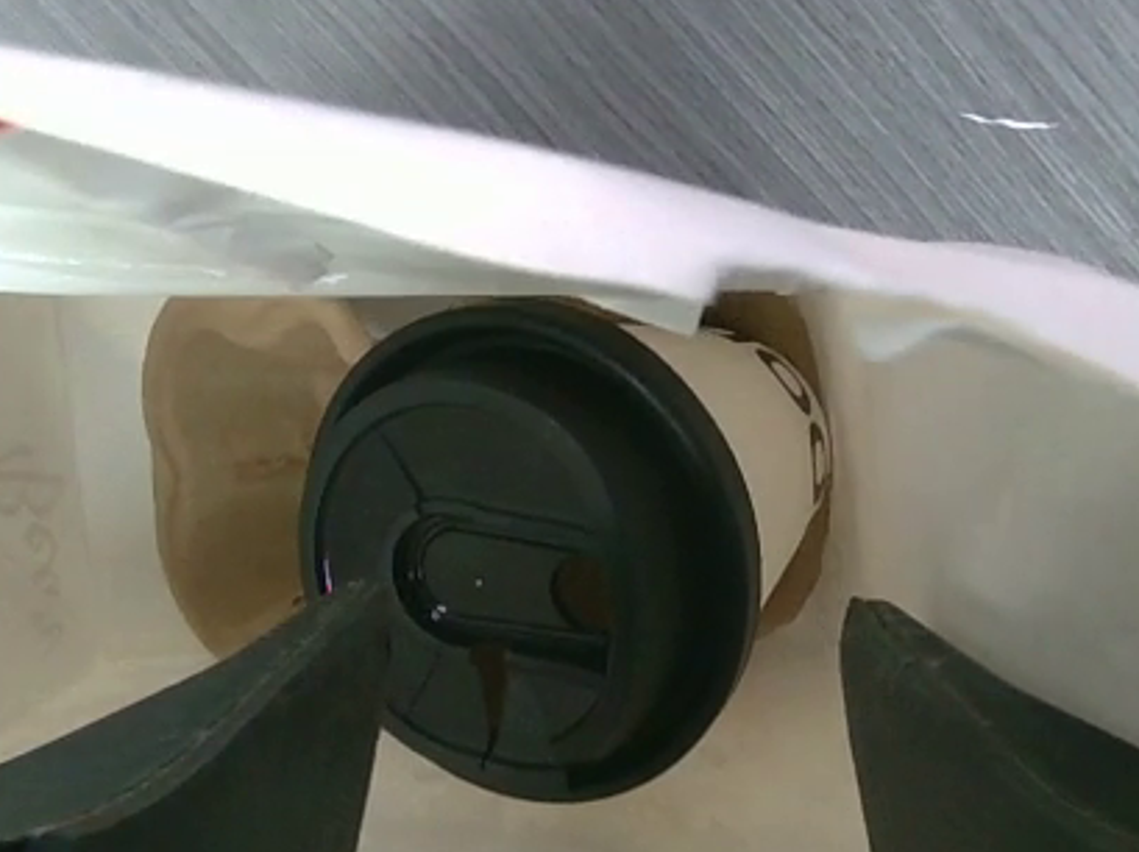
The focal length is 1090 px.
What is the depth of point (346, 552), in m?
0.19
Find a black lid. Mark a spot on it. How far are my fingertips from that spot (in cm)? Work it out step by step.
Where the fingertips would meet: at (610, 626), depth ≈ 14.9 cm
Black lid: at (519, 469), depth ≈ 17.8 cm
Ahead = object depth - fingertip depth = 17.8 - 14.9 = 2.9 cm
Right of the fingertips ≈ -1.5 cm
Down from the fingertips ≈ -2.2 cm
Straight-line distance = √(ahead² + right² + down²) = √(2.9² + (-1.5)² + (-2.2)²) = 3.9 cm
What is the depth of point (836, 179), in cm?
29.9
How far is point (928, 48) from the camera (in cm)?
29.1
